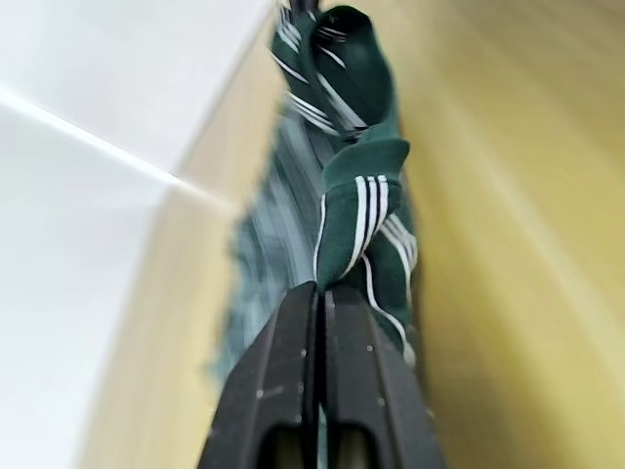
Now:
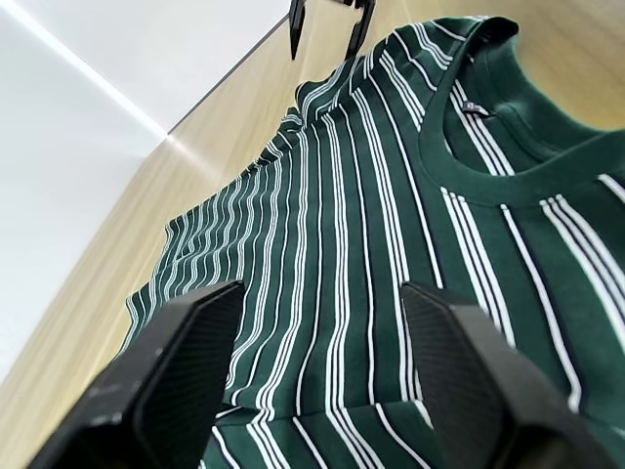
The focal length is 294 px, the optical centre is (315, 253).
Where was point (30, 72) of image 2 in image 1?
[30, 149]
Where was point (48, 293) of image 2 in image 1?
[90, 360]
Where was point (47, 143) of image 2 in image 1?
[60, 213]
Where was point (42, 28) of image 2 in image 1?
[32, 103]
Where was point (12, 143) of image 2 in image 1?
[27, 222]
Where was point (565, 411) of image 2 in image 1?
on the gripper
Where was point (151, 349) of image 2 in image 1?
on the gripper
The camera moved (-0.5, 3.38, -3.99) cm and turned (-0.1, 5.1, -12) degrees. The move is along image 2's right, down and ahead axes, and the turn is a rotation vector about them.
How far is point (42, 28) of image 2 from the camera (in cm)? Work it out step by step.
Match in image 1: (32, 103)
Lens distortion: too large to triangulate
Estimated depth ≈ 74.7 cm
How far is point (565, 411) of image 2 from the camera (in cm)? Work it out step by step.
Match in image 1: it moves with the camera, so can't triangulate
Estimated depth ≈ 4.7 cm
